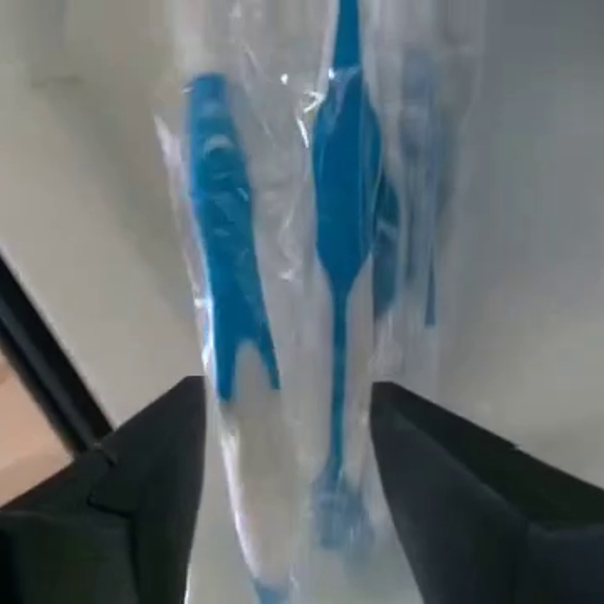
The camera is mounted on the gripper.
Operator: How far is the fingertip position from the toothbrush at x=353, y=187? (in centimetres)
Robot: That's about 4.4 cm.
